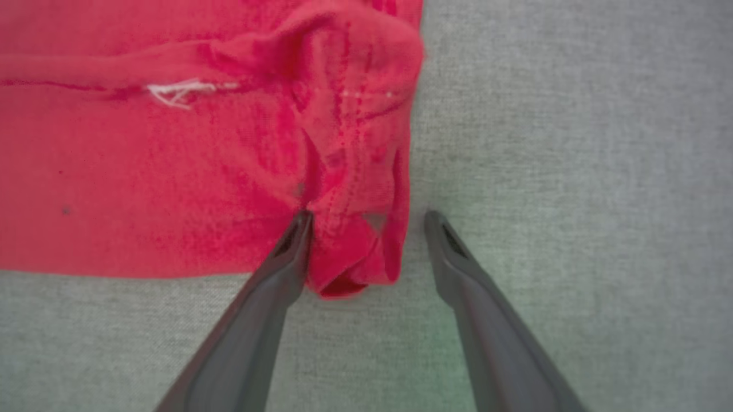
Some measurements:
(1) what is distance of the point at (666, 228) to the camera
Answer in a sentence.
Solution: The depth of the point at (666, 228) is 3.9 inches.
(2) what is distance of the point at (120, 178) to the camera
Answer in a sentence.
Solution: The depth of the point at (120, 178) is 3.7 inches.
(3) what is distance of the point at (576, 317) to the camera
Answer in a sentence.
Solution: The depth of the point at (576, 317) is 3.9 inches.
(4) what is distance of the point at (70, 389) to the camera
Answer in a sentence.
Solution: The depth of the point at (70, 389) is 3.9 inches.
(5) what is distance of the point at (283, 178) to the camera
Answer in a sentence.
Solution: The depth of the point at (283, 178) is 3.8 inches.
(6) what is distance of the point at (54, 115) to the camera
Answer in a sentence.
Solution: The depth of the point at (54, 115) is 3.6 inches.
